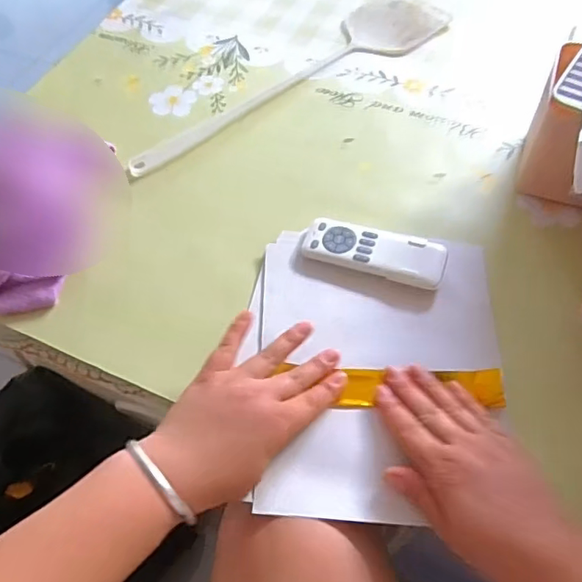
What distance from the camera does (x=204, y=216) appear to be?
518 millimetres

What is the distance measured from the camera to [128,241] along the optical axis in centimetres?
49.7

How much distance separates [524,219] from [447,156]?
11.0 centimetres

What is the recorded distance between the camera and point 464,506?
0.34 m

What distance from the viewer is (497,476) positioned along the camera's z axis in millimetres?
337

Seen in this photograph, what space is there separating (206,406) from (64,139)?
10.95 inches

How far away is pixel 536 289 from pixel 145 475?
356 mm

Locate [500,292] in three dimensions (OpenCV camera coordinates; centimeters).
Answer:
(18.6, 0.1, 47.8)

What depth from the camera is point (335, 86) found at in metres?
0.64

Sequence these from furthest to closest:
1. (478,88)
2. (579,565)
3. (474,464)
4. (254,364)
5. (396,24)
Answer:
(396,24) > (478,88) > (254,364) > (474,464) > (579,565)

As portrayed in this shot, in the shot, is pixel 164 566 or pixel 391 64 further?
pixel 164 566

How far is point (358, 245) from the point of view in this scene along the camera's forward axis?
484mm

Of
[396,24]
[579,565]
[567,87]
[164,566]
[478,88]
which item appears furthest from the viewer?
[164,566]

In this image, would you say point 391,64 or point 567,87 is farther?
point 391,64

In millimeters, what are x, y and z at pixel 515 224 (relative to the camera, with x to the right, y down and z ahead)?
(210, -62, 502)

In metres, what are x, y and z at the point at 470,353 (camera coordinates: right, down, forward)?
(0.146, 0.051, 0.436)

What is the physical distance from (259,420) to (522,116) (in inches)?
17.64

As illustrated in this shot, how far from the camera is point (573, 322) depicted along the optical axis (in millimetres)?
450

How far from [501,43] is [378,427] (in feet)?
1.69

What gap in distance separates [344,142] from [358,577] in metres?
0.41

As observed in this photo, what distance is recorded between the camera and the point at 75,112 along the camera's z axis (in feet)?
2.10

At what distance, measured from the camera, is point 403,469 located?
37.6 centimetres

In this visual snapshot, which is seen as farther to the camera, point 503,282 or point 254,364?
point 503,282
